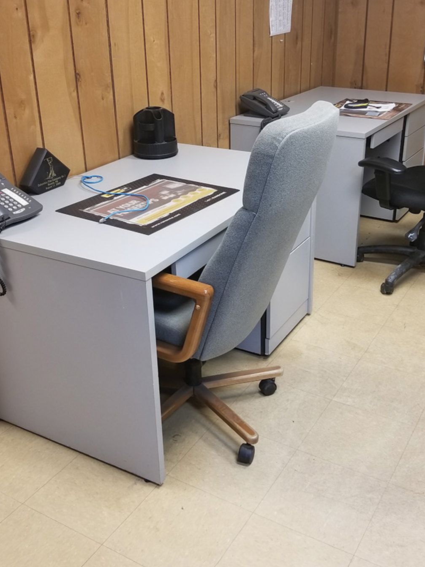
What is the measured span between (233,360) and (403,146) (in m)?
1.69

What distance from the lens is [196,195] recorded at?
2.01m

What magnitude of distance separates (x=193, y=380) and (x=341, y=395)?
52cm

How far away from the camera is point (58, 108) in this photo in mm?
2133

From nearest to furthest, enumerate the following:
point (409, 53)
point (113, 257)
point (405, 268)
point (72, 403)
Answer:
point (113, 257)
point (72, 403)
point (405, 268)
point (409, 53)

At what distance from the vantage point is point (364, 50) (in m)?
3.89

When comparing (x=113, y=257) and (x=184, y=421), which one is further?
(x=184, y=421)

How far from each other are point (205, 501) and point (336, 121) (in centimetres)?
109

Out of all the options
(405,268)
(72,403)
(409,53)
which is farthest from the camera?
(409,53)

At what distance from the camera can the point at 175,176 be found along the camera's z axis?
2.22 metres

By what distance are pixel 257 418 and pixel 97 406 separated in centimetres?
55

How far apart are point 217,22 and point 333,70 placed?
146 cm

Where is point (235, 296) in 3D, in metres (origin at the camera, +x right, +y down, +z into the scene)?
(0.06, 0.03, 1.68)

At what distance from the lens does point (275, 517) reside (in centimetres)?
173

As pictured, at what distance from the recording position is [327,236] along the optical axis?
3075 millimetres

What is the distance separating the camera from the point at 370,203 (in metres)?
3.63

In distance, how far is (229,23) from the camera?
2880 mm

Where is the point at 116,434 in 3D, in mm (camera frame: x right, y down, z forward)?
(-270, 424, 1837)

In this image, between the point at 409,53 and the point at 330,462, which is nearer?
the point at 330,462

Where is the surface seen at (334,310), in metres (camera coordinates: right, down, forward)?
(0.51, 0.11, 2.70)

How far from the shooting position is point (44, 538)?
5.54 ft

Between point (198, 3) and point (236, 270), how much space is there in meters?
1.54

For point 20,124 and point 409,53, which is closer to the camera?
point 20,124
